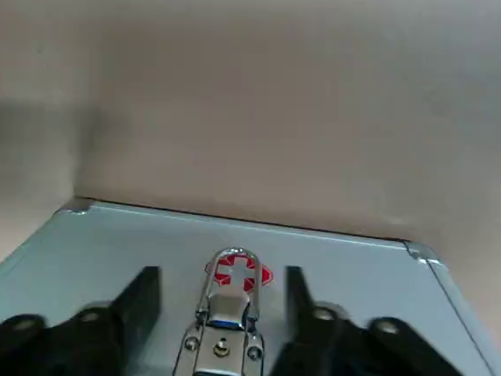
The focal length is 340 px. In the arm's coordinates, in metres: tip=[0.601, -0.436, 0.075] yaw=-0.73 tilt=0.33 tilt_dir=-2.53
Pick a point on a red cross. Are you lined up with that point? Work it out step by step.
Red cross: at (236, 274)
Where the gripper would land: (224, 280)
Offset right in the picture ≈ 0.005 m
Offset up in the picture ≈ -0.005 m
Picture right, in the arm's axes = (cos(yaw), sin(yaw)) = (cos(-0.73), sin(-0.73)) = (0.745, -0.667)
Picture up, in the arm's axes = (-sin(yaw), cos(yaw)) = (0.667, 0.745)
Move = offset right × picture right + offset up × picture up = 0.005 × (0.745, -0.667) + (-0.005) × (0.667, 0.745) = (0.000, -0.007) m
Goal = tip + move = (0.601, -0.436) + (0.000, -0.007) = (0.601, -0.443) m
Length of the move = √(0.000² + (-0.007)²) = 0.007 m
Lined up (within 0.02 m)? 0.007 < 0.02, so yes
